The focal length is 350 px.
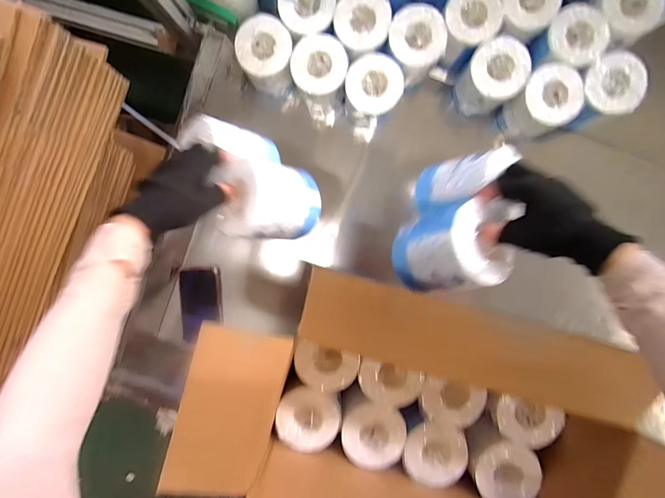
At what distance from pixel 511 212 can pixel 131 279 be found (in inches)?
15.65

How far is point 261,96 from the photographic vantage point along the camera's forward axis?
2.315ft

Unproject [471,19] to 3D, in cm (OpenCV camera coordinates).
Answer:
(22.8, -37.8, 57.2)

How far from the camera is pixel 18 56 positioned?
34.7 centimetres

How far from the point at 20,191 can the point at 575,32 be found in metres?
0.816

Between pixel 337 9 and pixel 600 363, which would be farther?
pixel 337 9

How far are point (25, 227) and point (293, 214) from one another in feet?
1.050

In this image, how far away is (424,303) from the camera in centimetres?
55.8

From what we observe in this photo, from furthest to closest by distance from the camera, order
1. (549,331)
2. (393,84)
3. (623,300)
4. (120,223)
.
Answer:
(393,84), (549,331), (120,223), (623,300)

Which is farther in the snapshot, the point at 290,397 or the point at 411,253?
the point at 290,397

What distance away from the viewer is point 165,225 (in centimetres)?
36.7

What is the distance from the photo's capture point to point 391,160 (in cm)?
84.1

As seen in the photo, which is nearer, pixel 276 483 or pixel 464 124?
pixel 276 483

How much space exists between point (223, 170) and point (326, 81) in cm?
28.6

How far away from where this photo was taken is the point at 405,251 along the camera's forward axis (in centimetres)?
42.5

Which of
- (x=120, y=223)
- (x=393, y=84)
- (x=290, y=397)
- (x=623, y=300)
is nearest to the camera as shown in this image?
(x=623, y=300)

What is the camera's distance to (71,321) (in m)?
0.302

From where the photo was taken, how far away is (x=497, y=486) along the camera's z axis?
19.95 inches

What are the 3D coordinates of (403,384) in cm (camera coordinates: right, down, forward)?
(10.5, 20.1, 51.4)

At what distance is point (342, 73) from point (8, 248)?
1.717 feet

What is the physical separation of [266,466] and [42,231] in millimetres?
422

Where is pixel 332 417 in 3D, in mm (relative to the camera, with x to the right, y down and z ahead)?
(0, 249, 512)

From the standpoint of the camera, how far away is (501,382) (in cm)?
48.3
